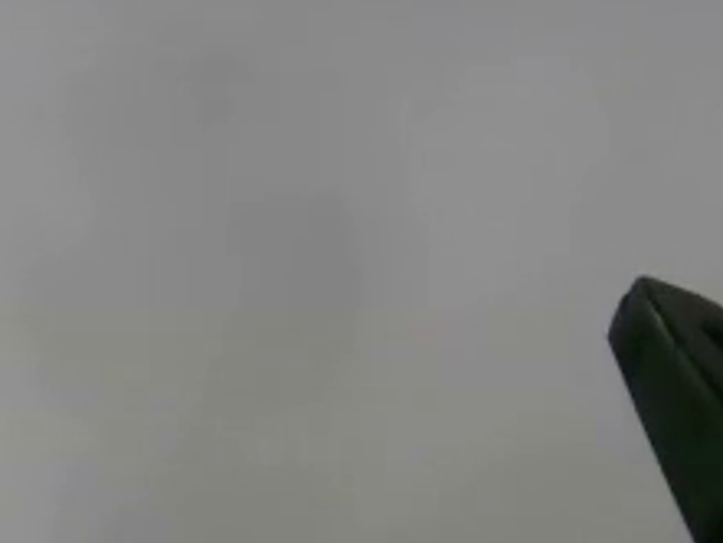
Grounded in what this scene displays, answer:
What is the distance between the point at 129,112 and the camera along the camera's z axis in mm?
305

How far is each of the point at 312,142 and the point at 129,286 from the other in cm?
7.4

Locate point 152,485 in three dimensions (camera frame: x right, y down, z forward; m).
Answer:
(-0.081, 0.081, 0.398)

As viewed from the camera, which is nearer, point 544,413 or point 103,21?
point 103,21

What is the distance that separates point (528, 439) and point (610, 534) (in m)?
0.084

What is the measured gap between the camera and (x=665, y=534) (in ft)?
1.641

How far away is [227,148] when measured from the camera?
0.321 metres

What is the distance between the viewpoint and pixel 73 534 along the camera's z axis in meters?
0.403

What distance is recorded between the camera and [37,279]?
1.081ft

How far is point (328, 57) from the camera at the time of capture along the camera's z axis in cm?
31.4

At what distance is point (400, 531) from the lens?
452 mm

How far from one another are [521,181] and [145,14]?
0.439ft

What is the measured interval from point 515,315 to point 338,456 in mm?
85

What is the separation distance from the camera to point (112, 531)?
407 mm

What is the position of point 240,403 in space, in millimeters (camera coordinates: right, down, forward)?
(-45, 47, 384)

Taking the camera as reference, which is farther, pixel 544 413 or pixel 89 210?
pixel 544 413

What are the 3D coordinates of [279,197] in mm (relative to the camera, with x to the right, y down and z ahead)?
(-27, -23, 337)

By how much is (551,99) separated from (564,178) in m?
0.030

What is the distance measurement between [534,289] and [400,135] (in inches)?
3.37

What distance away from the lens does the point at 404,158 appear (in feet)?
1.119

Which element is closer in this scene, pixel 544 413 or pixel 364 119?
pixel 364 119
